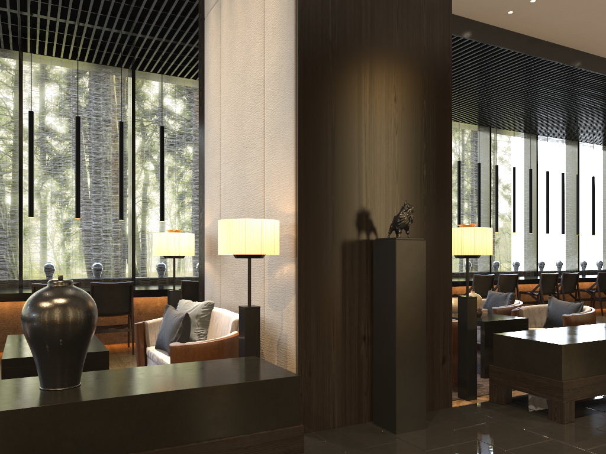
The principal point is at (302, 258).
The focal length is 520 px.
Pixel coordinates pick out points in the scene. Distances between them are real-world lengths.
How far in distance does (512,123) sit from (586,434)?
9.19m

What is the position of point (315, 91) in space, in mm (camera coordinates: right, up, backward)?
(80, 1041, -3281)

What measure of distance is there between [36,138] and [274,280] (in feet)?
60.7

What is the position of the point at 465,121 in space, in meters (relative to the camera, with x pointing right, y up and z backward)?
(3.37, 2.84, -10.87)

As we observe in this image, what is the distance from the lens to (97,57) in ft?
25.1

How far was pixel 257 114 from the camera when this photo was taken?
3.86 metres

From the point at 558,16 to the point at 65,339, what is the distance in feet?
23.3

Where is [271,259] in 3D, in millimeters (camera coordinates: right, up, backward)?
(-215, -13, -3625)

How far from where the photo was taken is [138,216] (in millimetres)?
7998

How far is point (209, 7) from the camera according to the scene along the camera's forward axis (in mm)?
4883

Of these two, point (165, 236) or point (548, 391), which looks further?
point (165, 236)

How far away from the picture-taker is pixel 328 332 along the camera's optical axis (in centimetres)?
332

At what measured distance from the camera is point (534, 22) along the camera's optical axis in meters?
6.86

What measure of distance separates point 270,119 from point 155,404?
2.18 meters

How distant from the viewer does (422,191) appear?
3.68m

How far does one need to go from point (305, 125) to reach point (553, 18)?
5.26m

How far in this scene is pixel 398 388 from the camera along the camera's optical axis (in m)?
3.22

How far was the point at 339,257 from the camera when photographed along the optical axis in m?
3.36

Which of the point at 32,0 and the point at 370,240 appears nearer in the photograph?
the point at 370,240

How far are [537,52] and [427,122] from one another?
15.7 feet

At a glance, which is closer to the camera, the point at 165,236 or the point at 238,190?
the point at 238,190

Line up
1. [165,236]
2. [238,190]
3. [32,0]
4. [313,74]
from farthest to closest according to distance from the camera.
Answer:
1. [32,0]
2. [165,236]
3. [238,190]
4. [313,74]

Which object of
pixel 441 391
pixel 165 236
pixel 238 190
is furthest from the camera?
pixel 165 236
